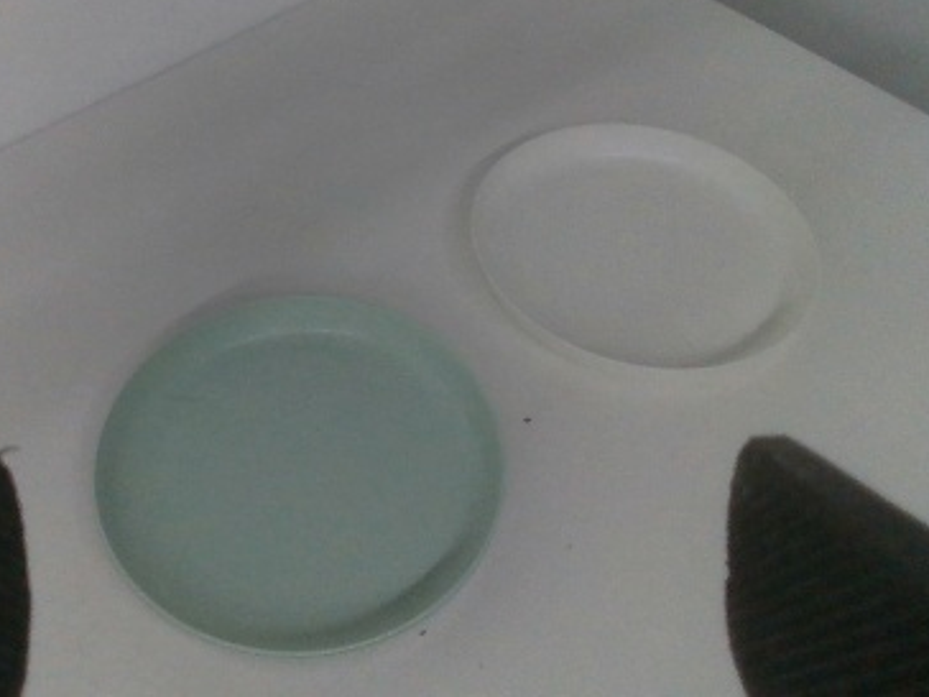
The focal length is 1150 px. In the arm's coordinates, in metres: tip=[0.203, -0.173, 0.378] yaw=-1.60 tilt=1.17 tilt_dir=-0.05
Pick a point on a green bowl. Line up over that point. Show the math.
Green bowl: pixel (297, 468)
Where the gripper would land: below the image
Offset right in the image ≈ -0.013 m
Offset up in the image ≈ 0.247 m
Image right, in the arm's axes = (cos(yaw), sin(yaw)) = (cos(-1.60), sin(-1.60)) = (-0.029, -1.000)
Image up, in the arm's axes = (-sin(yaw), cos(yaw)) = (1.000, -0.029)
Move = offset right * image right + offset up * image up = -0.013 * (-0.029, -1.000) + 0.247 * (1.000, -0.029) = (0.247, 0.006) m
New position = tip + move = (0.203, -0.173) + (0.247, 0.006) = (0.450, -0.167) m
Length of the move = sqrt(0.247^2 + 0.006^2) = 0.247 m
Lined up before moving (within 0.02 m)? 0.247 >= 0.02, so no
